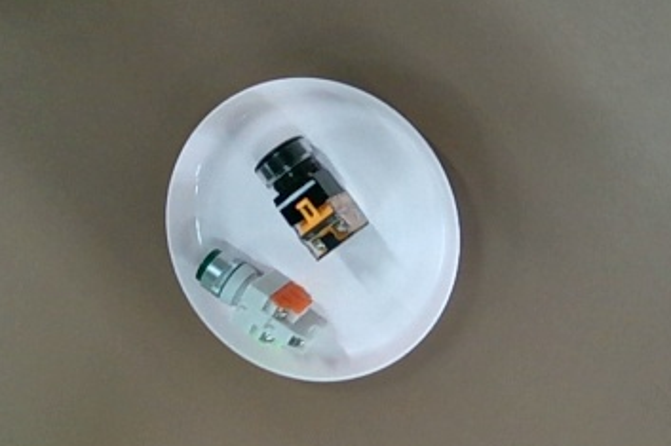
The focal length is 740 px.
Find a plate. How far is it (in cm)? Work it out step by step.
Position in the image: (383, 287)
Endpoints: (312, 78), (312, 380)
Size in the image = 380 - 78 = 302 px
True size ≈ 18.3 cm
Distance from the camera = focal length · true size / size in the image = 740 · 18.3 / 302 = 44.8 cm
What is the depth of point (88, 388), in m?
0.522
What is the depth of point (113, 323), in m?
0.506
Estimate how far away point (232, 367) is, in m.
0.489
